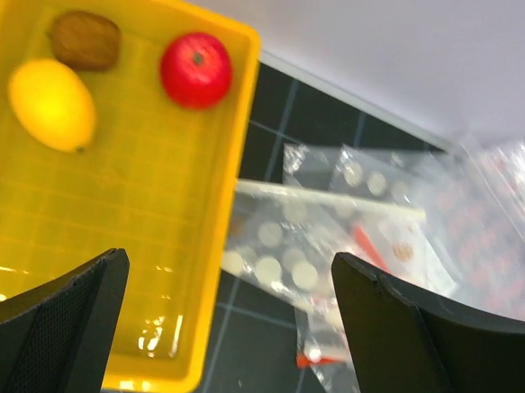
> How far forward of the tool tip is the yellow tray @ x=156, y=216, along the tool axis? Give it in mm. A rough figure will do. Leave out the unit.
159
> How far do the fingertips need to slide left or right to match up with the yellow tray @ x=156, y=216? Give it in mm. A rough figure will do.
81 to the left
